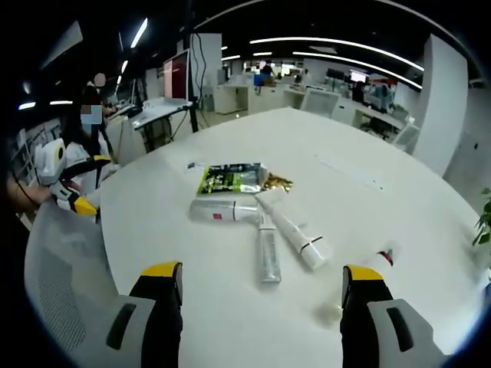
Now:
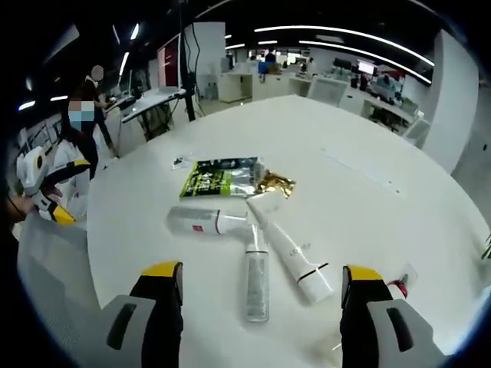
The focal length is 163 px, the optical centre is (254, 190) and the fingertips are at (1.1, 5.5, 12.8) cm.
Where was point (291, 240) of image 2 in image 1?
[293, 221]
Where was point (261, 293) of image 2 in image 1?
[274, 259]
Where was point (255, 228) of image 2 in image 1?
[264, 214]
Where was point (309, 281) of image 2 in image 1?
[308, 251]
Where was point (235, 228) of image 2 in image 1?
[248, 216]
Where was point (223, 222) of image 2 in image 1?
[238, 211]
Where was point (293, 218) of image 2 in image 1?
[292, 208]
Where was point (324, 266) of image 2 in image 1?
[319, 239]
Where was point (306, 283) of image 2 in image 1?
[306, 252]
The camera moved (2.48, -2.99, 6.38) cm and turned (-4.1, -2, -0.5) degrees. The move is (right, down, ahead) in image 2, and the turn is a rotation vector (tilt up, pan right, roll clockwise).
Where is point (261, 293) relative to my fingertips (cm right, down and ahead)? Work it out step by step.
Same point in image 1: (274, 259)
Lens distortion: too large to triangulate
Depth by eye ~ 14.5 cm
Right of the camera ~ 0.8 cm
Down from the camera ~ 10.7 cm
From the fingertips = (right, down, depth) - fingertips = (0.8, 10.7, 14.5) - (1.1, 5.5, 12.8) = (-0.3, 5.2, 1.7) cm
Would the fingertips close on that exact spot? no
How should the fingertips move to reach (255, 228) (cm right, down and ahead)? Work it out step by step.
Same point in image 1: (264, 214)
Lens distortion: small
With the camera's turn undone = (264, 214) rotated by (4.1, 2, 0.5) degrees = (269, 202)
Shift in y = 202 - 228 = -26 px
Pixels from centre = 202 - 190 = 12 px
Depth = (focal length * move down - pixels from centre * move ahead) / shift = (163 * (-2.99) - 12 * 6.38) / (-26) = (-487.37 - 76.56) / (-26) = -563.93 / (-26) = 21.7 cm
Right of the camera = (x - centre x) * depth / focal length = (255 - 254) * 21.7 / 163 = 0.1 cm
Down from the camera = (y - centre y) * depth / focal length = (228 - 190) * 21.7 / 163 = 5.1 cm
From the fingertips = (right, down, depth) - fingertips = (0.1, 5.1, 21.7) - (1.1, 5.5, 12.8) = (-1.0, -0.4, 8.9) cm
Would the fingertips close on that exact spot? no
